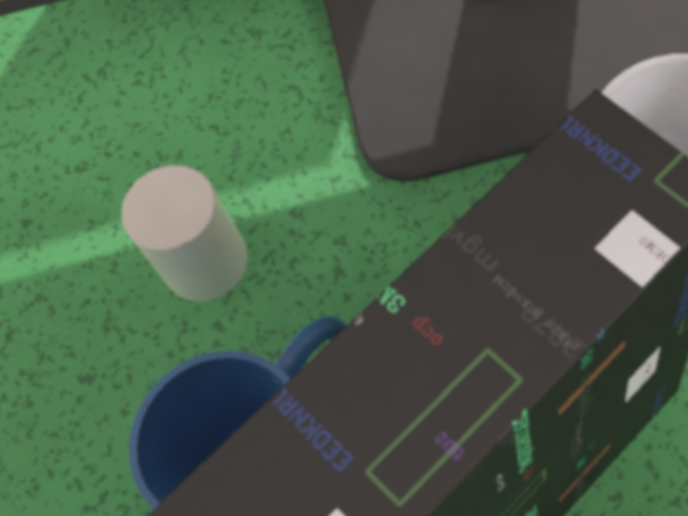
Need to know the nearer one: the cylinder @ x=185, y=232 or the surface at x=515, y=407. Answer in a sentence.
Answer:
The surface at x=515, y=407 is the nearer one.
Which has the lower depth value, the surface at x=378, y=332 or the surface at x=525, y=503? Answer in a sentence.
Answer:
The closer one is the surface at x=378, y=332.
Tell me which of the surface at x=643, y=72 and the surface at x=597, y=177 sits nearer to the lens. Answer in a sentence.
Answer:
The surface at x=597, y=177 is nearer.
Measure how far the cylinder @ x=185, y=232 and the surface at x=378, y=332 are from each other. Answer in millimeters. Tell me briefly.
Answer:
199 millimeters or so.
Please determine how far apart the surface at x=561, y=167 and the surface at x=597, y=177 are. Answer in millimeters. Answer in a sentence.
Answer:
I'd say 11 millimeters.
From the camera, how far is the surface at x=561, y=167? Answer in millimeters. Answer in a sentence.
Answer:
I'd estimate 343 millimeters.
I'm wondering how far the surface at x=515, y=407 is from the surface at x=643, y=72. Answer in millimeters. Tell me briefly.
Answer:
Looks like 224 millimeters.
How far does the camera sit from the surface at x=541, y=333? Answer in millimeters. Tell me briefly.
Answer:
Looks like 322 millimeters.
